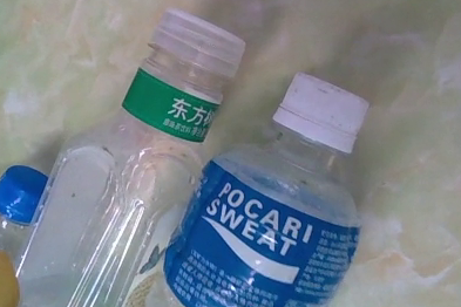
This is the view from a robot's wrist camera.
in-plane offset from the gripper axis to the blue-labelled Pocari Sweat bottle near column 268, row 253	Right: 9 millimetres; down: 34 millimetres.
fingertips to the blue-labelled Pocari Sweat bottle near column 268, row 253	53 millimetres.
